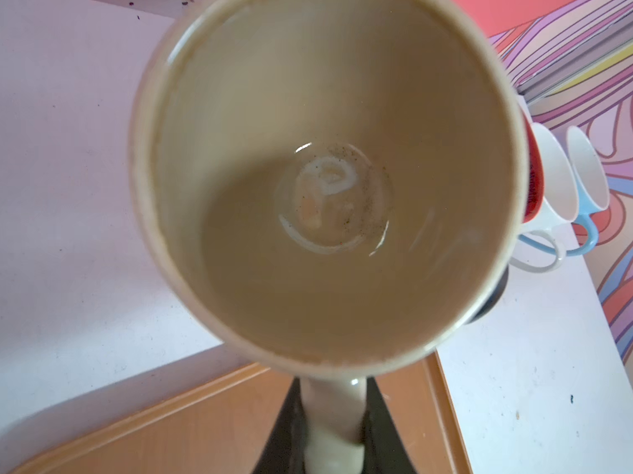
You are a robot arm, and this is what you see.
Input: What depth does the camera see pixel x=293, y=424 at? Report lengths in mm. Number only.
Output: 68
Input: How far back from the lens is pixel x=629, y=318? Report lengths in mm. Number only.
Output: 459
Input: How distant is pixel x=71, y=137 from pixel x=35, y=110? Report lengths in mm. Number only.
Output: 20
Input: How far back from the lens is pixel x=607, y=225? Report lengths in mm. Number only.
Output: 466
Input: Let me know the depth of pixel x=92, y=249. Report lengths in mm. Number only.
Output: 154
